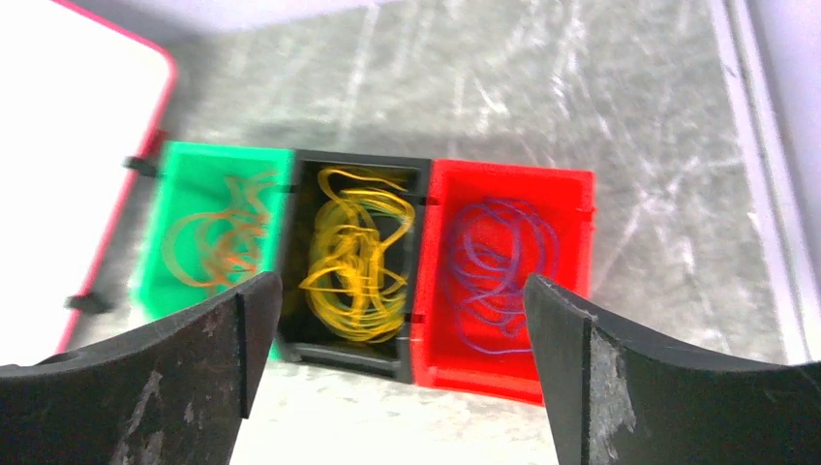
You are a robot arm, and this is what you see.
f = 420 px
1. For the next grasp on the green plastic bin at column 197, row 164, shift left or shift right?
left
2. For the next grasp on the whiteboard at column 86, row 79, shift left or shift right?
left
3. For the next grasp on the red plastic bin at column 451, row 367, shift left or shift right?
right
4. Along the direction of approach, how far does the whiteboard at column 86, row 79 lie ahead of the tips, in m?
0.290
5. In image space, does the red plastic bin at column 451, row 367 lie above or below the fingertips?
Below
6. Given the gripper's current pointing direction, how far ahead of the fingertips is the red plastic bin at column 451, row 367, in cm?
4.9
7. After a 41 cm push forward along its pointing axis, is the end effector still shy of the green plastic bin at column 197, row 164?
Nope
